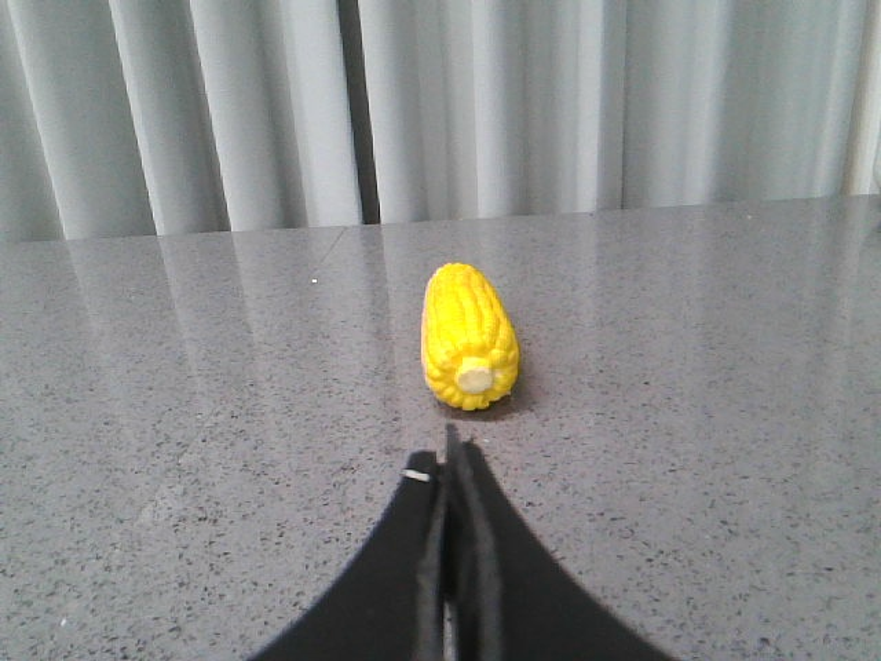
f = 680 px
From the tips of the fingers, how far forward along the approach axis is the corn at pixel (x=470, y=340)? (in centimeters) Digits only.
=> 21.2
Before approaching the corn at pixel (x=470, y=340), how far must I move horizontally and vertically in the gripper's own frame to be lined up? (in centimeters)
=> 1.2 right; 5.9 down
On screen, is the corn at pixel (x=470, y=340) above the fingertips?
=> yes
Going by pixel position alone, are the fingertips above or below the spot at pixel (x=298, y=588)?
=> above
